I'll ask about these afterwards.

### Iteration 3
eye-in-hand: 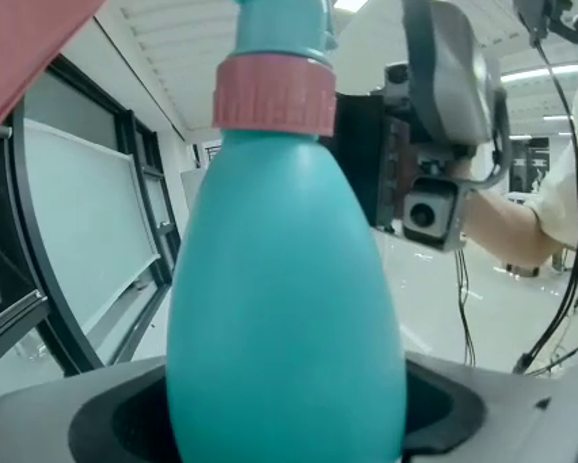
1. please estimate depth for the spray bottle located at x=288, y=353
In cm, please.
About 5.1 cm.
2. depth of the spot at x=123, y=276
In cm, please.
Depth: 144.4 cm.
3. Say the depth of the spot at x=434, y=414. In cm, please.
Somewhere near 4.8 cm.
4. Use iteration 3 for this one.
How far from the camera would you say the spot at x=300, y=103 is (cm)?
7.2 cm, roughly.
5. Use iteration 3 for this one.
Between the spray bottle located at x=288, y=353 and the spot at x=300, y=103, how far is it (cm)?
Somewhere around 8.5 cm.

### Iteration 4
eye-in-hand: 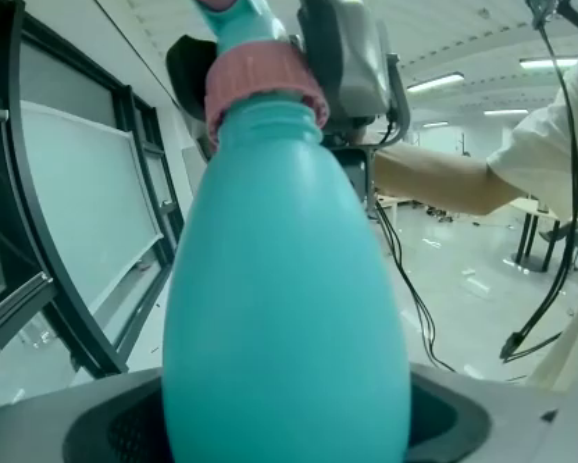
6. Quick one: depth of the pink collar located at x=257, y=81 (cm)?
Depth: 7.3 cm.
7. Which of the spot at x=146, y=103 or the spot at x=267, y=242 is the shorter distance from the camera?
The spot at x=267, y=242 is closest.
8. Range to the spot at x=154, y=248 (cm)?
232.2 cm, roughly.
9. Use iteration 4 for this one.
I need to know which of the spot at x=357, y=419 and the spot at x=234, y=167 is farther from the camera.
That's the spot at x=234, y=167.
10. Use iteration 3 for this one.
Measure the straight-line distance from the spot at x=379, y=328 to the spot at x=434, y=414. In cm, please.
About 4.3 cm.
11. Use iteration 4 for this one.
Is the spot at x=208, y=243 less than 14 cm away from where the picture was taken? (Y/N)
Y.
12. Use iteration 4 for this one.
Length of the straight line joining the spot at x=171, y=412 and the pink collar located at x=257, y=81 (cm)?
Somewhere around 12.6 cm.
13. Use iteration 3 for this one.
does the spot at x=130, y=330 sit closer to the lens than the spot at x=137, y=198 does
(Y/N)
Y.
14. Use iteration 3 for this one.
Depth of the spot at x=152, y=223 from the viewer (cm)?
Depth: 220.4 cm.
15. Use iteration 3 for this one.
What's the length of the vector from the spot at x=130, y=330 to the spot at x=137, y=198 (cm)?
Straight line: 145.4 cm.
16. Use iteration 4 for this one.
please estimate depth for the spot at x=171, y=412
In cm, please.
Roughly 5.2 cm.
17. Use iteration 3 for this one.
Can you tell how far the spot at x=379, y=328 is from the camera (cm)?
Around 5.9 cm.
